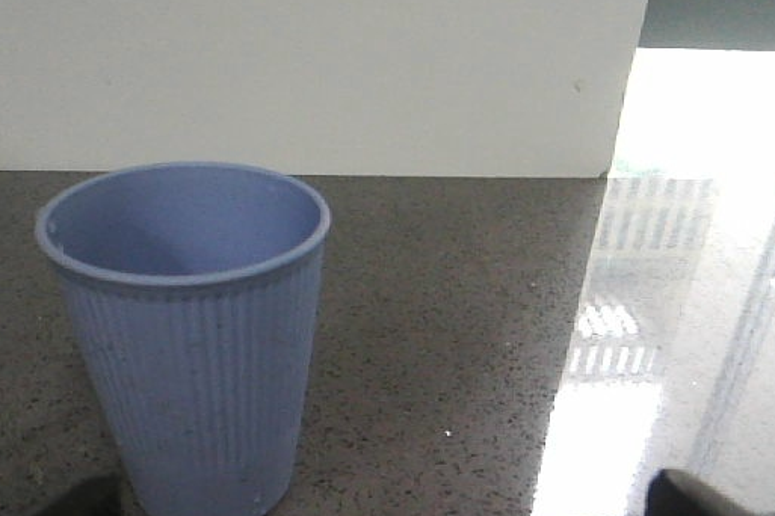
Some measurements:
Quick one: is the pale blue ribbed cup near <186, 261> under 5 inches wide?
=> Yep.
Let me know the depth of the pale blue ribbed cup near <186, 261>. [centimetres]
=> 26 centimetres.
